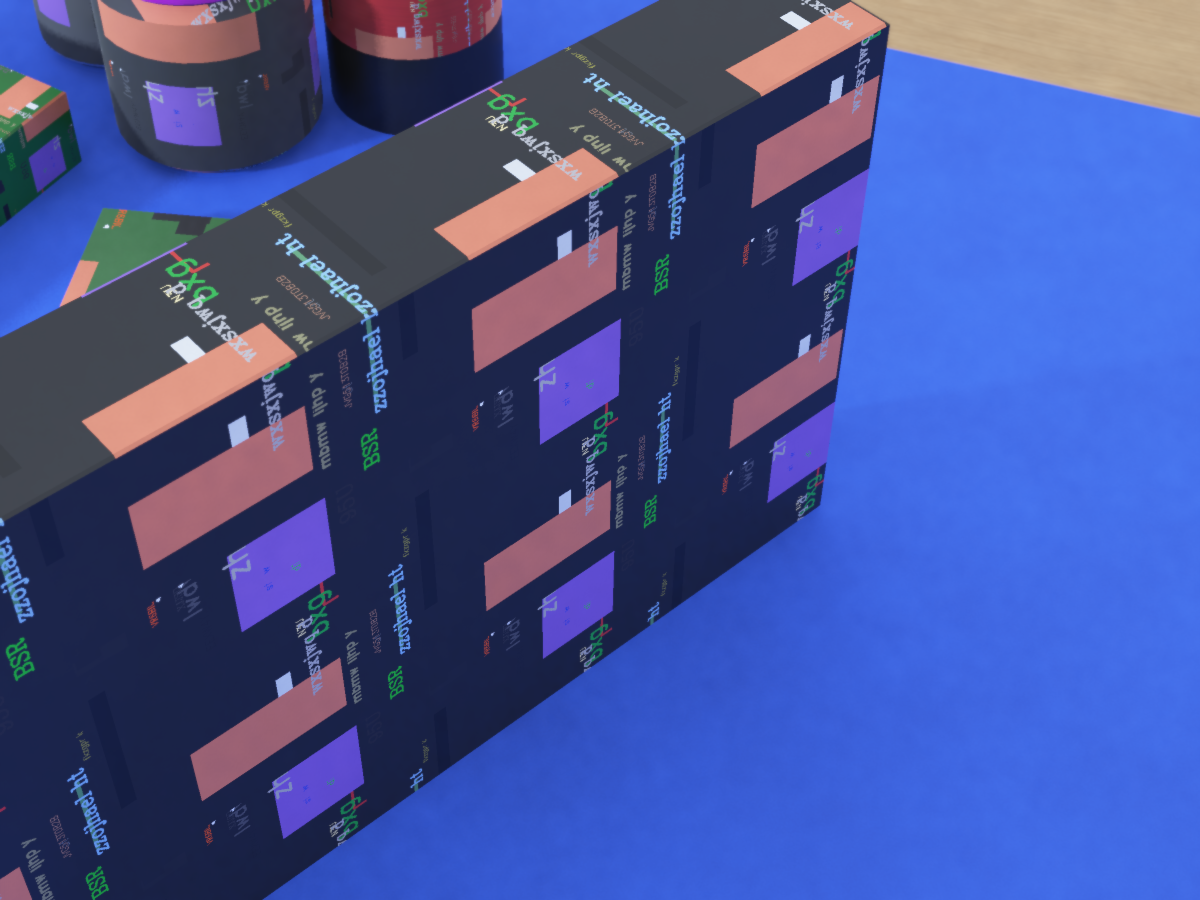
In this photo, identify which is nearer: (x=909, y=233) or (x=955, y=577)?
(x=955, y=577)

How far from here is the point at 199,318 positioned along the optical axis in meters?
0.463

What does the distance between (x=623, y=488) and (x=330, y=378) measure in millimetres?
148

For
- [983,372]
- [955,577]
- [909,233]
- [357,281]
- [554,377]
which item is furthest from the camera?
[909,233]

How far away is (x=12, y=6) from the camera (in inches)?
35.38

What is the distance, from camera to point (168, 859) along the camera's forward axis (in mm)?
541

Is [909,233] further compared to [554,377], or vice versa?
[909,233]

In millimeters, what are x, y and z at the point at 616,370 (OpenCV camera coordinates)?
(5, -22, 554)

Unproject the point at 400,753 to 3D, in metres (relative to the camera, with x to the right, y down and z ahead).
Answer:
(-0.061, 0.092, 0.595)

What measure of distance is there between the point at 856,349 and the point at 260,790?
1.018ft

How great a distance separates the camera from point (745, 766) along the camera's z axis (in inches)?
24.59

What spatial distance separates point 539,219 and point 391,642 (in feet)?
0.451

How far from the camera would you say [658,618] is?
66.2 centimetres

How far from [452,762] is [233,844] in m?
0.086

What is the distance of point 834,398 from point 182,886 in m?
0.263

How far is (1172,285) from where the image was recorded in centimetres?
78.0

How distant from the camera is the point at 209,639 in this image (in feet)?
1.626

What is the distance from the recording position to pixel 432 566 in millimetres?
547

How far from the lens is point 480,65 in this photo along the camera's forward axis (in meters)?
0.828

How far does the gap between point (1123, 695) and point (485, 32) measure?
380mm

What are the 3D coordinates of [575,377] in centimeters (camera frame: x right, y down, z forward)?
(-0.7, -2.0, 54.1)

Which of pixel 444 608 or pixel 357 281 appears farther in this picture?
pixel 444 608

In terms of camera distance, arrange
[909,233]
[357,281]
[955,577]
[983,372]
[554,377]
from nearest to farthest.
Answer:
[357,281] → [554,377] → [955,577] → [983,372] → [909,233]
